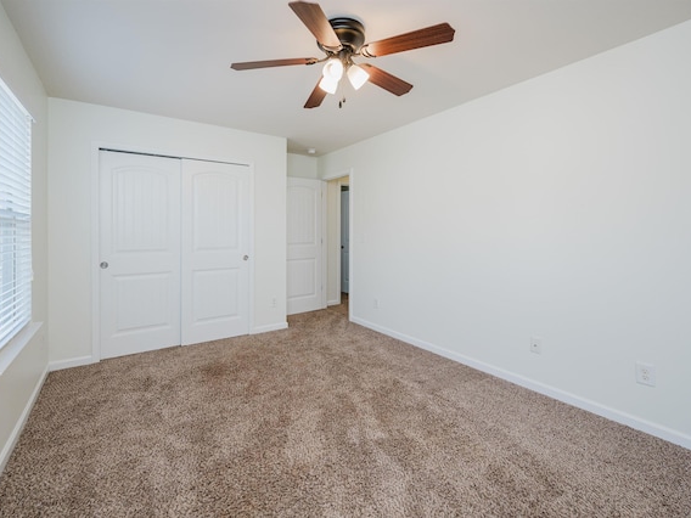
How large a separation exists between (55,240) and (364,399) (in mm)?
2949

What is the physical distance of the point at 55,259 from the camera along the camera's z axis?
9.00 feet

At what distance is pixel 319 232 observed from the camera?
16.4ft

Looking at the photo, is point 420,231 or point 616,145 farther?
point 420,231

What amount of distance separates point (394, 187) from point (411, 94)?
1.15m

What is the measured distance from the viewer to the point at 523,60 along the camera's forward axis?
87.5 inches

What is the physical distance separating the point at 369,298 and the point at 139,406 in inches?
106

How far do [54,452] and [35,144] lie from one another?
213 cm

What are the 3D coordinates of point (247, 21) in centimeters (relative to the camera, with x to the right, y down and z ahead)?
(-54, -131, 177)

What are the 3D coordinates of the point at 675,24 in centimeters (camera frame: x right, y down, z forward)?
(186, -132, 189)

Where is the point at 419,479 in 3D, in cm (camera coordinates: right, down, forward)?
(36, 108, 160)

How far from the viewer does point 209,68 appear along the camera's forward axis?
7.45 feet

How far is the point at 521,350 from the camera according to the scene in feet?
8.71

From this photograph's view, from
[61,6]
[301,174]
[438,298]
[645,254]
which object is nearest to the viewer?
[61,6]

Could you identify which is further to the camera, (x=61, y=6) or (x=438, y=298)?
(x=438, y=298)

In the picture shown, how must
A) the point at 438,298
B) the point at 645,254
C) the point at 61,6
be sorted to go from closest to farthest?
the point at 61,6
the point at 645,254
the point at 438,298

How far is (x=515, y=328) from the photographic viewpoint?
8.84 ft

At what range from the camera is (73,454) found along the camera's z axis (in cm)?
171

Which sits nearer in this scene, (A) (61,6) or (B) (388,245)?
(A) (61,6)

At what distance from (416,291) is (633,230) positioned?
73.1 inches

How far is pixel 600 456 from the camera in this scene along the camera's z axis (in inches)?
71.6

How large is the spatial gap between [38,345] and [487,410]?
3314mm

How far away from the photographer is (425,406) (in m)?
2.29
